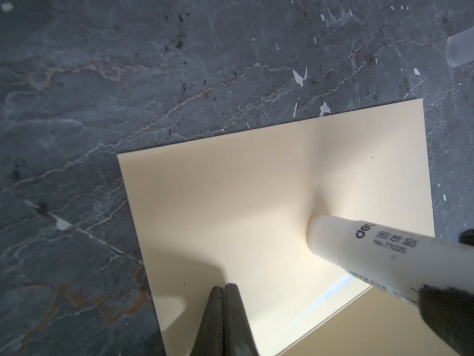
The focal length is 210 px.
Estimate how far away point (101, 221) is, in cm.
7.9
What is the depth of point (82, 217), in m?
0.077
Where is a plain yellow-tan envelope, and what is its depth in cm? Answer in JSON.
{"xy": [225, 196], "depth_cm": 9.8}
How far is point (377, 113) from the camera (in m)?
0.145
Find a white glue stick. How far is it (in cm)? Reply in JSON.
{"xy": [399, 260], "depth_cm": 7.8}
